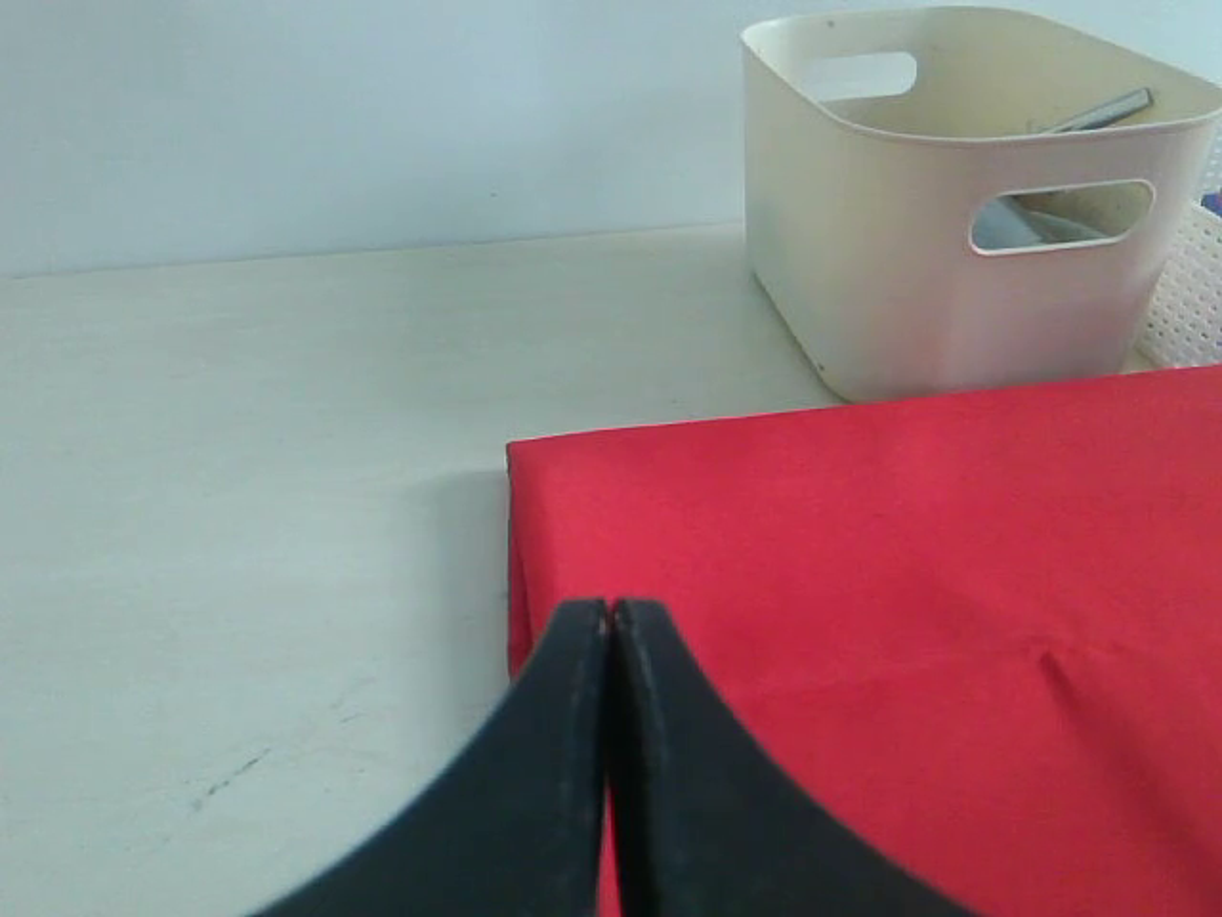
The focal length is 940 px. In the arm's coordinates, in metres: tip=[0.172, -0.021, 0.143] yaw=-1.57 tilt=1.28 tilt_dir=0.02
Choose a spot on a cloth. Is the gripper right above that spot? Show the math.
Cloth: pixel (948, 600)
Going straight down, the gripper lands: below the picture
Error right in the picture: about 0.116 m
Error up in the picture: about 0.165 m
Picture right, in the arm's axes = (cos(yaw), sin(yaw)) = (cos(-1.57), sin(-1.57)) = (0.001, -1.000)
Picture up, in the arm's axes = (-sin(yaw), cos(yaw)) = (1.000, 0.001)
Move = error right * picture right + error up * picture up = 0.116 * (0.001, -1.000) + 0.165 * (1.000, 0.001) = (0.165, -0.116) m
Goal = tip + move = (0.172, -0.021) + (0.165, -0.116) = (0.337, -0.137) m
Length of the move = sqrt(0.165^2 + (-0.116)^2) = 0.202 m
Lined up (within 0.02 m)? 0.202 >= 0.02, so no
